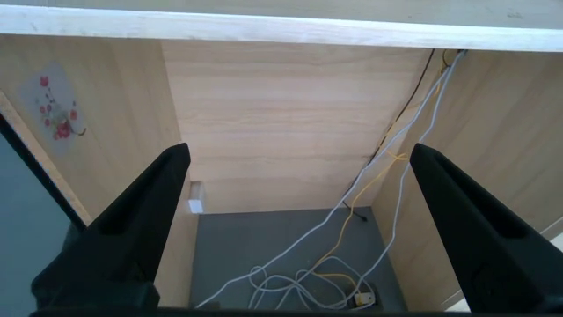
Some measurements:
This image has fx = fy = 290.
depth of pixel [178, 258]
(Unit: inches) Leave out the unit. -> 33.0
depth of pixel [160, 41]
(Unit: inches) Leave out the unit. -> 24.7
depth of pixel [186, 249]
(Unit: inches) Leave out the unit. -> 36.8
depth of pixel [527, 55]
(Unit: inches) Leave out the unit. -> 22.0
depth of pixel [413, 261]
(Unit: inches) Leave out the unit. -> 37.2
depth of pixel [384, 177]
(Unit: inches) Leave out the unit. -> 42.2
